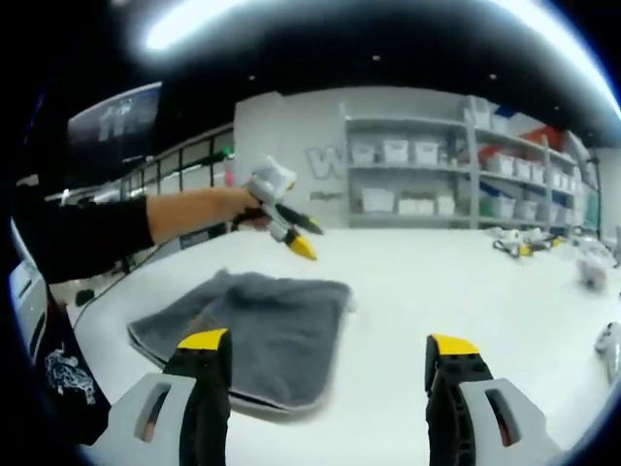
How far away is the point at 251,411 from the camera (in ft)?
0.51

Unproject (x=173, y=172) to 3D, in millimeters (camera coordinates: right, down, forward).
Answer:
(-3545, -1668, 3688)

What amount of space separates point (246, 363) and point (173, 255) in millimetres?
820

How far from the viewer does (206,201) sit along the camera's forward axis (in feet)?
1.07

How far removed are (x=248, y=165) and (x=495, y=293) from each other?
10.257ft

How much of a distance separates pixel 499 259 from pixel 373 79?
284.1 cm

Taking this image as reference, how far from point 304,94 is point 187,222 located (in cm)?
309.5

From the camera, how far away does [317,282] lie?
0.47 metres

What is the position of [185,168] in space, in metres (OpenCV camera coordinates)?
(-3.066, -1.661, 3.613)

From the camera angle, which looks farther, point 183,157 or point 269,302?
point 183,157

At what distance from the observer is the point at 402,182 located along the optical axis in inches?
101.72

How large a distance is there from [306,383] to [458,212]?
9.586 ft

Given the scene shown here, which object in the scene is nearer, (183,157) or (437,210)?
(437,210)

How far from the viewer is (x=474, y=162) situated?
172.5 centimetres

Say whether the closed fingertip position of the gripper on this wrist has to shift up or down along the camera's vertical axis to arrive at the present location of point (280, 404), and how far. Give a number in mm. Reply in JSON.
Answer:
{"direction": "down", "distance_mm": 115}

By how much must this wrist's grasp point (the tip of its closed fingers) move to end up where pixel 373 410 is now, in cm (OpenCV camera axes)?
(4.0, 11.9, 3.0)

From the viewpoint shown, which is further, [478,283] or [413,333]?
[478,283]

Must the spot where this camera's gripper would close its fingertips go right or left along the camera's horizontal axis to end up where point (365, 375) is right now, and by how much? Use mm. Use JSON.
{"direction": "right", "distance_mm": 39}

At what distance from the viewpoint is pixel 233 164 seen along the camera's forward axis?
9.085 ft

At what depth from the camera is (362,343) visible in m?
0.27

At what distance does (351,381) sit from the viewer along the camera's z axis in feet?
0.67

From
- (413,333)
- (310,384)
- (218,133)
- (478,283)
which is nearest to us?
(310,384)

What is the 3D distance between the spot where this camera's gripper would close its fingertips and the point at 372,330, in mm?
202

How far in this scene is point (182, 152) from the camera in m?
3.54

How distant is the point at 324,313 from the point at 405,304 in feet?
0.51

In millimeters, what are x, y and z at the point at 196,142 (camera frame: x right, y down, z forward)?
(-2714, -2153, 3393)

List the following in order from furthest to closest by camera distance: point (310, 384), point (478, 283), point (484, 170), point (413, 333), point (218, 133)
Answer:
point (218, 133) → point (484, 170) → point (478, 283) → point (413, 333) → point (310, 384)
